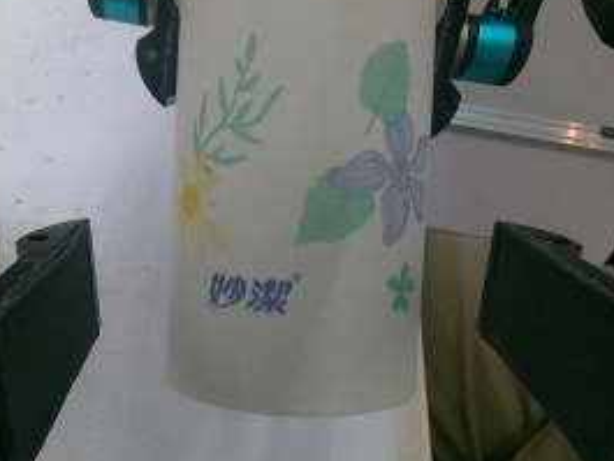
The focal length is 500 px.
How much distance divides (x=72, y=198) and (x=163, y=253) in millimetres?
63

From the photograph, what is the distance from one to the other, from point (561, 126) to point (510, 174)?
20.0 centimetres

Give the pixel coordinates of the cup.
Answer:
(297, 198)

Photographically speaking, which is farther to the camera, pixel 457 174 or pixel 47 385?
pixel 457 174

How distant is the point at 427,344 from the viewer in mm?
343

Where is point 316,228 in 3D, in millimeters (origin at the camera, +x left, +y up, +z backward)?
(-1, 0, -70)

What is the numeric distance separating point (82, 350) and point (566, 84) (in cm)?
136.0

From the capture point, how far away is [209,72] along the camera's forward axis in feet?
0.237

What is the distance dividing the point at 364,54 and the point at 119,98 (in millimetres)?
275

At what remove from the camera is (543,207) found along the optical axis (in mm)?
1024

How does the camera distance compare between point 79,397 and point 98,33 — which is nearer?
point 79,397

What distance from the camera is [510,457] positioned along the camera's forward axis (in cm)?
34.0

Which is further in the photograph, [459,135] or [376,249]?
[459,135]

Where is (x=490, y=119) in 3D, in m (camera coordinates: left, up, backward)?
(-0.390, 0.240, -1.149)

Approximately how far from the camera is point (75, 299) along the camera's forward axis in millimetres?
105

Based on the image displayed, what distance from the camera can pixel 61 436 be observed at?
7.43 inches

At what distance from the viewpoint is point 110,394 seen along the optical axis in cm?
20.1

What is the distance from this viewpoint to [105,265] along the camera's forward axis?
0.778ft
